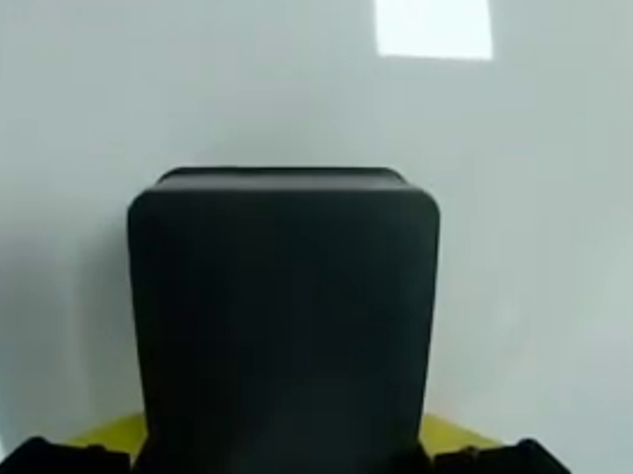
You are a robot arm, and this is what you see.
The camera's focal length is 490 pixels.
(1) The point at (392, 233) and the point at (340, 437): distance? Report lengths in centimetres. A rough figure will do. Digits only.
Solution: 4
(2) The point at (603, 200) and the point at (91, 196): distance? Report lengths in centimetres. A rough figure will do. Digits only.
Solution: 18
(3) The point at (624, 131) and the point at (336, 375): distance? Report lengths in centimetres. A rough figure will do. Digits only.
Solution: 15
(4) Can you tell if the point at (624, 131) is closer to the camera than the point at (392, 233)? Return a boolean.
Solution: false
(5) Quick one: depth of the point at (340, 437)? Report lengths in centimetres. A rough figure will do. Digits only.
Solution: 8
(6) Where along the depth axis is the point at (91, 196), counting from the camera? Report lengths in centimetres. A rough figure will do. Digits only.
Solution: 13
